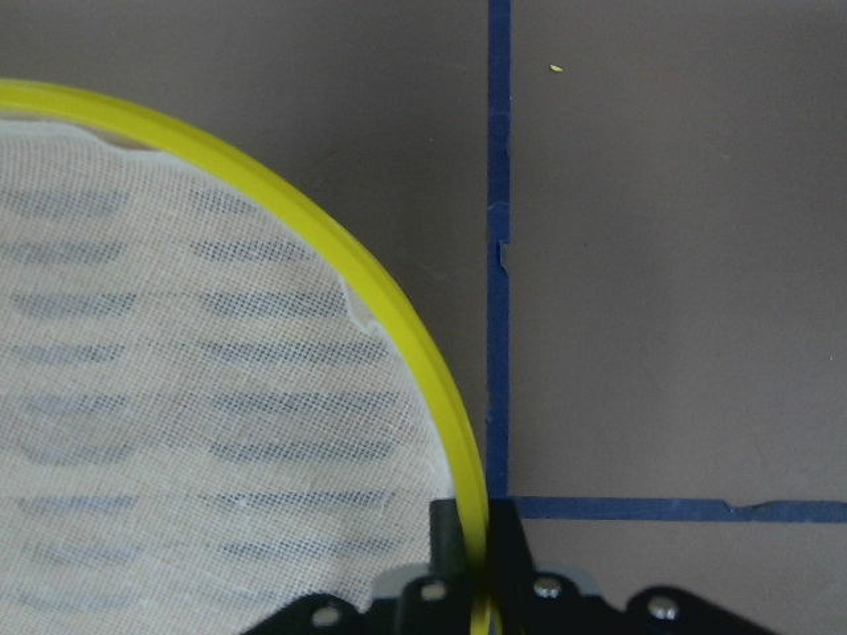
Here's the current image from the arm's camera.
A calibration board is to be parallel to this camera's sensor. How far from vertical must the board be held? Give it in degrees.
87
